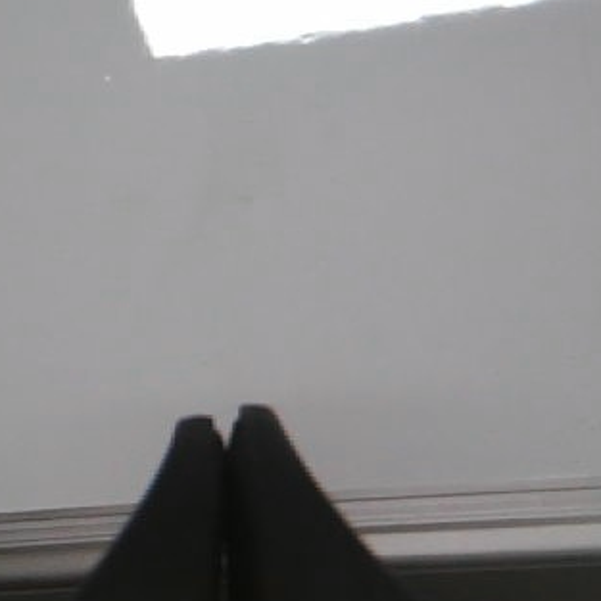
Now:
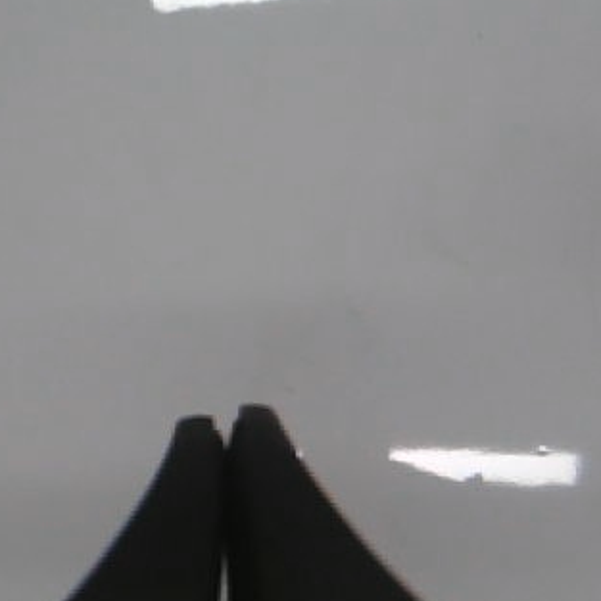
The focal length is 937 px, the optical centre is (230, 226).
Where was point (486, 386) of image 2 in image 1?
[471, 174]
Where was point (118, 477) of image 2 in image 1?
[55, 309]
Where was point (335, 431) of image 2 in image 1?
[300, 238]
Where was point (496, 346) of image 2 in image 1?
[480, 129]
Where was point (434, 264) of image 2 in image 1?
[404, 44]
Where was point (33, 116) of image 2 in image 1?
out of view
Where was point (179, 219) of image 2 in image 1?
[116, 20]
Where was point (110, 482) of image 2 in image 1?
[46, 316]
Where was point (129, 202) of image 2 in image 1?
[60, 6]
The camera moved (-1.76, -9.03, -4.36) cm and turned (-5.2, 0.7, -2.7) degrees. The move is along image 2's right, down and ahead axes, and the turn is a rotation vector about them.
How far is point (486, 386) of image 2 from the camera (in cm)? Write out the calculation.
Match in image 1: (471, 174)
Lens distortion: small
Without the rotation = (471, 174) rotated by (5.2, -0.7, 2.7) degrees = (465, 100)
Disparity in y = 100 - 386 = -286 px
Pixels from centre = 100 - 226 = -126 px
Depth = (focal length · move down - pixels from centre · move ahead) / disparity = (937 · (-9.03) - (-126) · (-4.36)) / (-286) = (-8461.11 - 549.36) / (-286) = -9010.47 / (-286) = 31.5 cm
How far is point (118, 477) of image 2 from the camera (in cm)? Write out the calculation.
Match in image 1: (55, 309)
Lens distortion: small
Without the rotation = (55, 309) rotated by (5.2, -0.7, 2.7) degrees = (42, 215)
Disparity in y = 215 - 477 = -262 px
Pixels from centre = 215 - 226 = -11 px
Depth = (focal length · move down - pixels from centre · move ahead) / disparity = (937 · (-9.03) - (-11) · (-4.36)) / (-262) = (-8461.11 - 47.96) / (-262) = -8509.07 / (-262) = 32.5 cm
